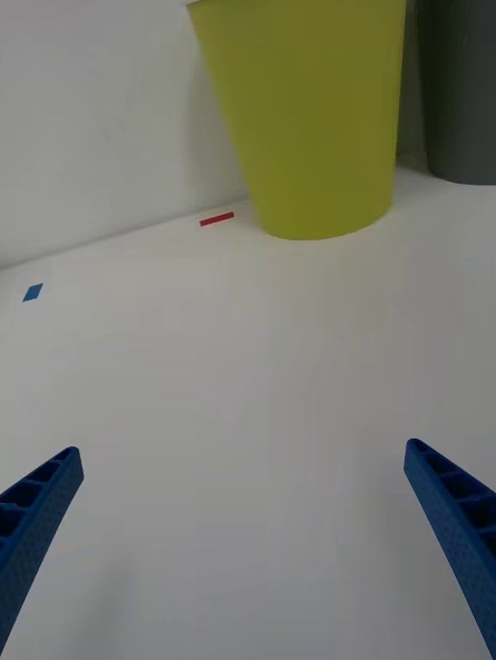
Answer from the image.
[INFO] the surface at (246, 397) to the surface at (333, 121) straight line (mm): 258
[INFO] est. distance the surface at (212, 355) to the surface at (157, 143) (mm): 327
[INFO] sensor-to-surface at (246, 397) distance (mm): 308
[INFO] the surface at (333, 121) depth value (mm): 388
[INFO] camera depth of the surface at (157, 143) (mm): 543
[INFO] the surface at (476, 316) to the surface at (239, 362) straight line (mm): 178
